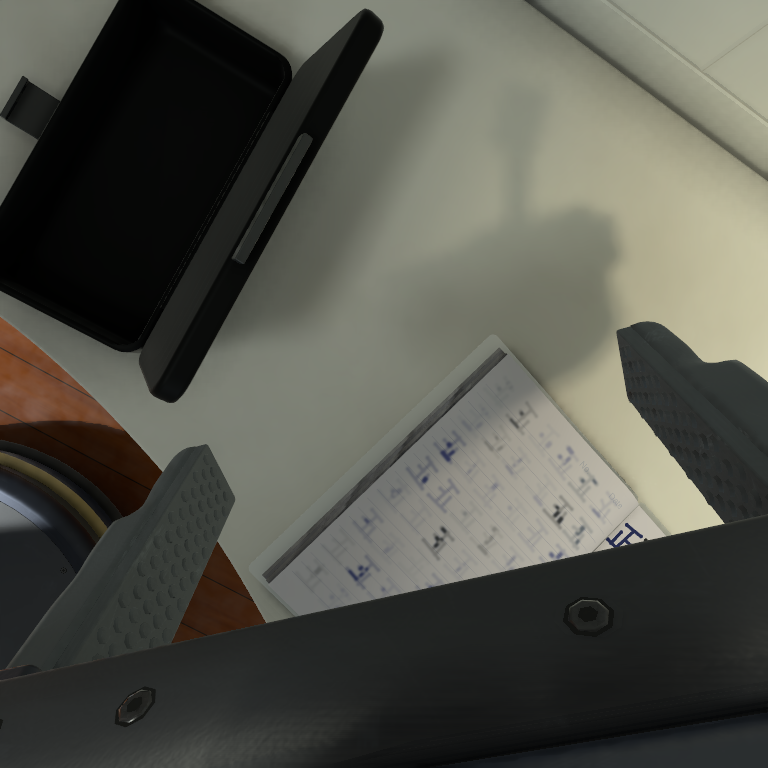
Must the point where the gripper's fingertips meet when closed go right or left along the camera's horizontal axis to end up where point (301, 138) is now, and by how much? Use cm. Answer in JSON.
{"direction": "left", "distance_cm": 3.9}

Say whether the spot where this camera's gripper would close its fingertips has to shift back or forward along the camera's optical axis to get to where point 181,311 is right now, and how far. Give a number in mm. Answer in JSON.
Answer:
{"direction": "forward", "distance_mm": 100}

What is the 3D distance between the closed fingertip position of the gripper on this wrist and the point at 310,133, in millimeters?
137

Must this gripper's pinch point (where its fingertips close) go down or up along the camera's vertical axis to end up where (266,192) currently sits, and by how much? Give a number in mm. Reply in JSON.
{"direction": "up", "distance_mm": 85}

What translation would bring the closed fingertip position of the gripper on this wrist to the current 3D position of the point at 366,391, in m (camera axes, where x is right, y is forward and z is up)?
(-0.018, 0.210, 0.005)

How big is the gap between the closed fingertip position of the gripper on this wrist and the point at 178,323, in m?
0.137

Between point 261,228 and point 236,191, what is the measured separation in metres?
0.078

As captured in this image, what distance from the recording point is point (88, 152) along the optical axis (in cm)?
33.2

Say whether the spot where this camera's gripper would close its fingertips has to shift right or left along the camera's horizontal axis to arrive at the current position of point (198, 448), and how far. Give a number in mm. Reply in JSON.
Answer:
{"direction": "left", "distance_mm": 58}

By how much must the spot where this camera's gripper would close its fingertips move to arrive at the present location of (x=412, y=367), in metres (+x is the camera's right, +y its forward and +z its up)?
(0.011, 0.214, 0.020)

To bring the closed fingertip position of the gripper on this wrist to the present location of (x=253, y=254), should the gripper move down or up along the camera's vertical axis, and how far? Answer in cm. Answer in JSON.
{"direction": "up", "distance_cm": 6.1}

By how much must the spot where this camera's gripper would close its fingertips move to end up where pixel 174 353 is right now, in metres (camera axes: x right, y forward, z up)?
(-0.089, 0.070, 0.022)

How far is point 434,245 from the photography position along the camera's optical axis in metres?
0.369

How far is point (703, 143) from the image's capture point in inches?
15.50

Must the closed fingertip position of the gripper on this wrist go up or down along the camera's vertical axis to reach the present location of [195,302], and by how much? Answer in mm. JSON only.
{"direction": "up", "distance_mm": 43}

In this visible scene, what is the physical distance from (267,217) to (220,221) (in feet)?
0.240

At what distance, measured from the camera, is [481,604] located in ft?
0.204

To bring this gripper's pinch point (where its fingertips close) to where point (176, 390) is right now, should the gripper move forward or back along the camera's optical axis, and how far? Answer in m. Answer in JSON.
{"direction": "forward", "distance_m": 0.072}

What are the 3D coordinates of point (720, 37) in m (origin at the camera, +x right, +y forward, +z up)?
(0.189, 0.325, 0.194)

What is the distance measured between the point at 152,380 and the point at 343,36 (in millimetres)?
163
